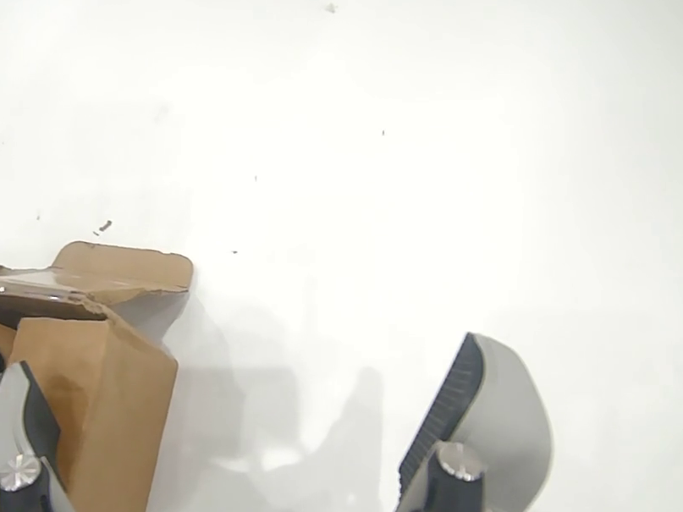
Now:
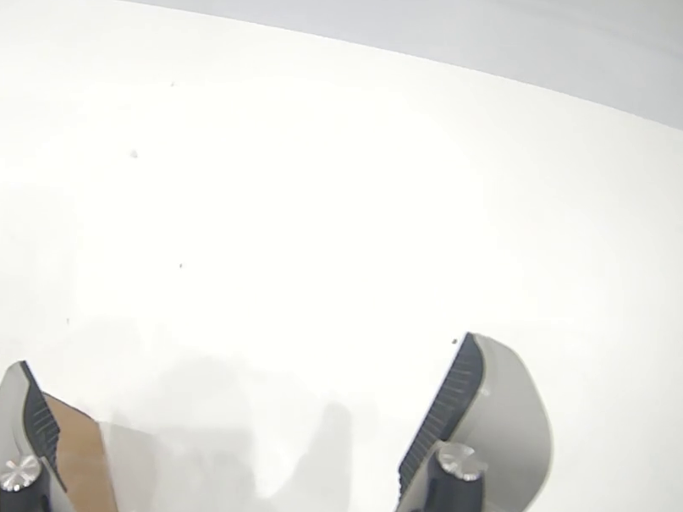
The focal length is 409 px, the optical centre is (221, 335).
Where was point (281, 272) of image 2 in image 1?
[503, 152]
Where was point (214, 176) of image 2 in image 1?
[427, 39]
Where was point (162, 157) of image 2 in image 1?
[365, 14]
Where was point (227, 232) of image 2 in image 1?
[440, 102]
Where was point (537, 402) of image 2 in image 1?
on the gripper
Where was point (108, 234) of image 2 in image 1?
[302, 92]
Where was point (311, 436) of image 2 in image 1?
[526, 331]
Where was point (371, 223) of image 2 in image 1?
[611, 114]
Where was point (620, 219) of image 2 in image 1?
out of view
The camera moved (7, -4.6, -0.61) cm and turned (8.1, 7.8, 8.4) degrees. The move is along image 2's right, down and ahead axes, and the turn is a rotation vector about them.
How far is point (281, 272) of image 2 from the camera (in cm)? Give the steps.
Same point in image 1: (503, 152)
Lens distortion: small
Without the rotation = (503, 152) rotated by (-8.1, -7.8, -8.4) degrees = (394, 198)
Shift in x = 394 - 281 = 113 px
Pixels from centre = 394 - 221 = 173 px
Depth = (focal length * move right - pixels from centre * move ahead) / shift = (409 * 7 - 173 * (-0.61)) / 113 = (2863 - (-105.53)) / 113 = 2968.53 / 113 = 26.3 cm
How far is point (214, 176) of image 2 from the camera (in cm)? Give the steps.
Same point in image 1: (427, 39)
Lens distortion: too large to triangulate
Estimated depth ≈ 29.0 cm
